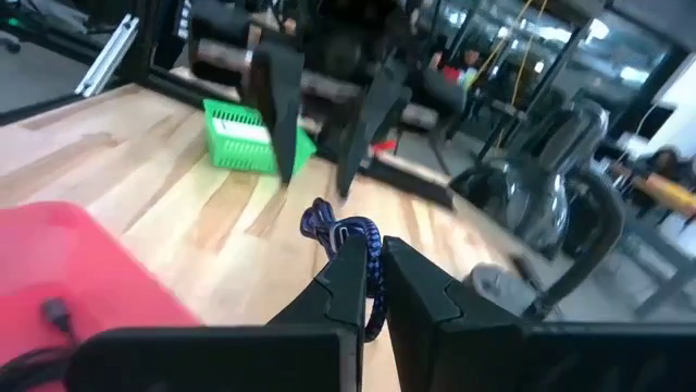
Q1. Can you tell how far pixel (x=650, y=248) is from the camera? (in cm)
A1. 284.8 cm.

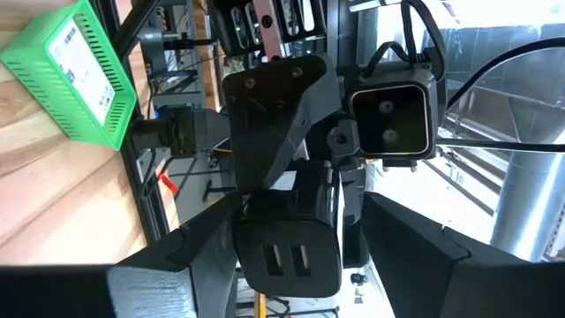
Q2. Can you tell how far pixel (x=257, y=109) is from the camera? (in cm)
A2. 13.5 cm.

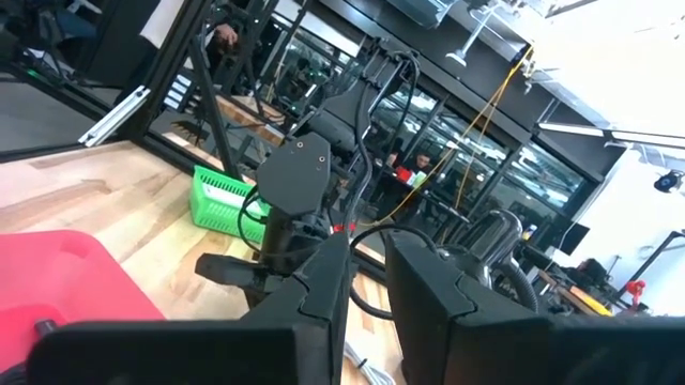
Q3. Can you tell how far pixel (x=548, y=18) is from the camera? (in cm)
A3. 331.3 cm.

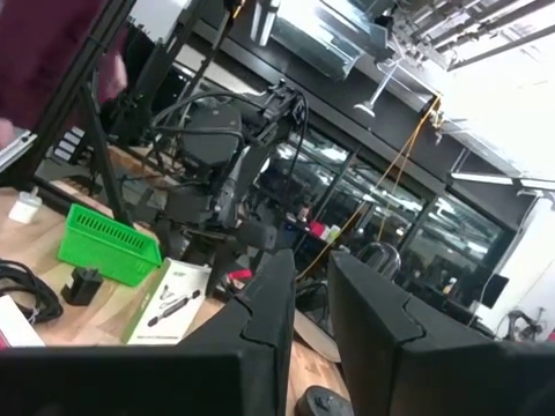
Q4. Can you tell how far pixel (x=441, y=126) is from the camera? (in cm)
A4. 429.6 cm.

